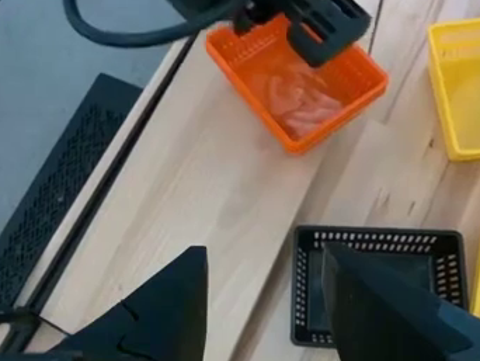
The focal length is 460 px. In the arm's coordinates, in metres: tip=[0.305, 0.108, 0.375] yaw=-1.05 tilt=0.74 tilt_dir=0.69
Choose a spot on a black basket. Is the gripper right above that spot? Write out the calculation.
Black basket: pixel (424, 252)
Going straight down, the gripper lands at: (288, 341)
Offset right in the image ≈ 0.141 m
Offset up in the image ≈ 0.084 m
Image right, in the arm's axes = (cos(yaw), sin(yaw)) = (cos(-1.05), sin(-1.05)) = (0.498, -0.867)
Image up, in the arm's axes = (-sin(yaw), cos(yaw)) = (0.867, 0.498)
Move = offset right × image right + offset up × image up = 0.141 × (0.498, -0.867) + 0.084 × (0.867, 0.498) = (0.143, -0.080) m
Target = tip + move = (0.305, 0.108) + (0.143, -0.080) = (0.448, 0.028) m
Length of the move = √(0.143² + (-0.080)²) = 0.164 m
Lined up (within 0.02 m)? 0.164 ≥ 0.02, so no
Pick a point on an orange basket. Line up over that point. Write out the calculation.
Orange basket: pixel (306, 99)
Going straight down, the gripper lands at: (288, 341)
Offset right in the image ≈ 0.032 m
Offset up in the image ≈ 0.245 m
Image right, in the arm's axes = (cos(yaw), sin(yaw)) = (cos(-1.05), sin(-1.05)) = (0.498, -0.867)
Image up, in the arm's axes = (-sin(yaw), cos(yaw)) = (0.867, 0.498)
Move = offset right × image right + offset up × image up = 0.032 × (0.498, -0.867) + 0.245 × (0.867, 0.498) = (0.228, 0.094) m
Target = tip + move = (0.305, 0.108) + (0.228, 0.094) = (0.533, 0.202) m
Length of the move = √(0.228² + 0.094²) = 0.247 m
Lined up to begin with (within 0.02 m)? 0.247 ≥ 0.02, so no
